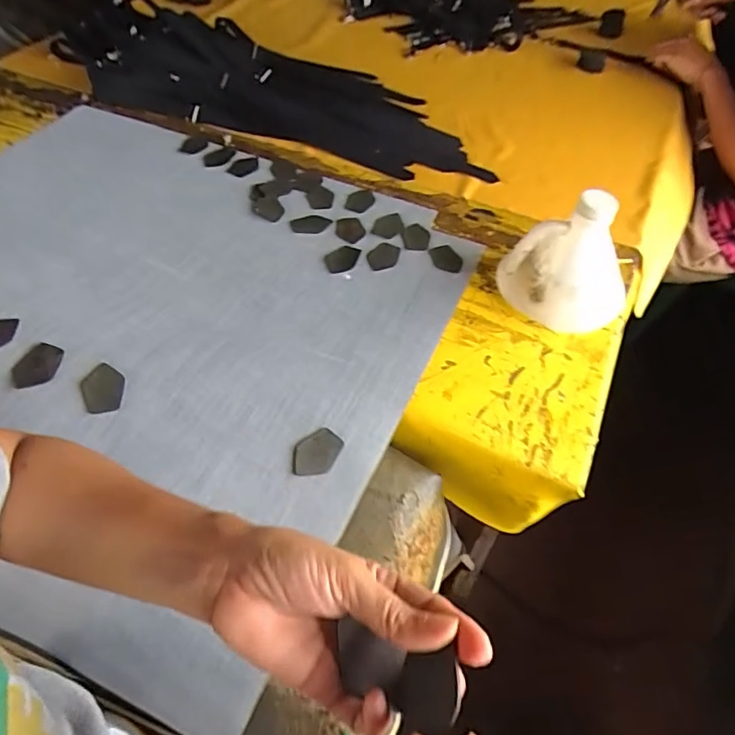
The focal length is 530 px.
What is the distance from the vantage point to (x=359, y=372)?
23.23 inches

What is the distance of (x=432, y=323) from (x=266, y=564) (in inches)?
16.97

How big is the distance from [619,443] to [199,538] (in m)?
1.508

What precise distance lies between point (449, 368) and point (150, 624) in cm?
38.5

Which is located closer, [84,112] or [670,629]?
[84,112]

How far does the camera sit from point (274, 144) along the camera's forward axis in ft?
2.909

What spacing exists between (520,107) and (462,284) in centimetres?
44.5

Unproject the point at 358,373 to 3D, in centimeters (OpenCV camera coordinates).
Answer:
(-1.0, 0.7, 58.9)

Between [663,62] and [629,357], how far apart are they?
0.726m

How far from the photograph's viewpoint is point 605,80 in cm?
103.1

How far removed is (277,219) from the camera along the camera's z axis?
0.766m

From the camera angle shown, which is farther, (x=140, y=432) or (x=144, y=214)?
(x=144, y=214)

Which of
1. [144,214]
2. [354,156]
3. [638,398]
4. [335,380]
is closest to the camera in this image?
[335,380]

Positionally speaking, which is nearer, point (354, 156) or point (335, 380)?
point (335, 380)

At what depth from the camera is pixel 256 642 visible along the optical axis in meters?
0.254

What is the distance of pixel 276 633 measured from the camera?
0.842ft

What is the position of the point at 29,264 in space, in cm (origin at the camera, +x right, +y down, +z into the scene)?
(-43.6, -13.3, 68.0)

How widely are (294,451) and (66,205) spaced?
22.82 inches

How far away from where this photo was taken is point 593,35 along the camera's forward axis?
48.77 inches

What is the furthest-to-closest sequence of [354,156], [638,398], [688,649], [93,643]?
[638,398]
[688,649]
[354,156]
[93,643]

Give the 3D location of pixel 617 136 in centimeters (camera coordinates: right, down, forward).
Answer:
(42.5, -39.2, 89.4)

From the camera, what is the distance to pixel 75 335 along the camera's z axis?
0.567 meters

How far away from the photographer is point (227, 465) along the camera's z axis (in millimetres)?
524
